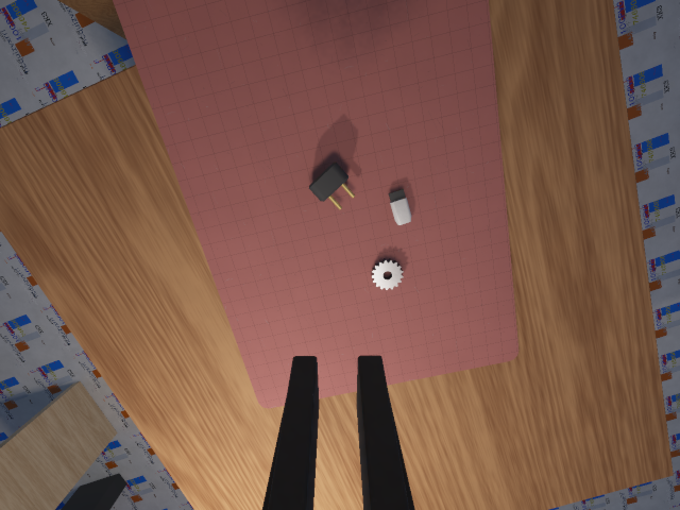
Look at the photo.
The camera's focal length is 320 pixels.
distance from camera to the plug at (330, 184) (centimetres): 33
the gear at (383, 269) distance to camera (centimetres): 38
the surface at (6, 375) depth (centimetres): 125
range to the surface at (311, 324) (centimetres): 41
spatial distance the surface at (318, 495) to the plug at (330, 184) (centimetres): 47
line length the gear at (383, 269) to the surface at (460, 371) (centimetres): 18
